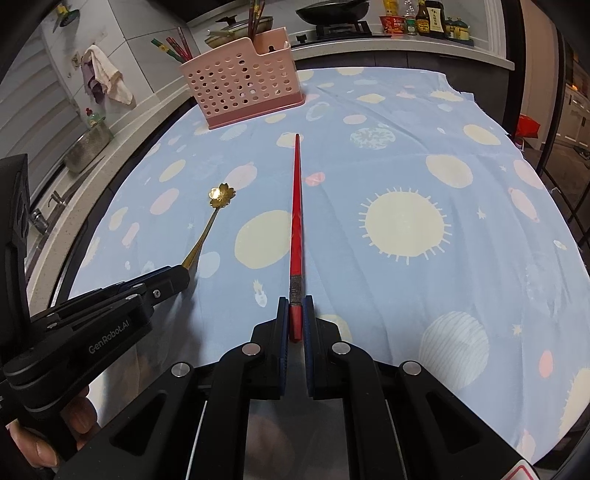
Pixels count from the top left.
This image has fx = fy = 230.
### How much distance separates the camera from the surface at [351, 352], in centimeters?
7.0 cm

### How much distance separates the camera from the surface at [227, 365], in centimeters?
6.3 cm

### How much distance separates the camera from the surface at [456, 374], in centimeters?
8.9 cm

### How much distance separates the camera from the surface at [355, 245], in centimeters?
15.3 cm

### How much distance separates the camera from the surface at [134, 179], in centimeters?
35.2 cm

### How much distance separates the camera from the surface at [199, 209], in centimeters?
22.4 cm

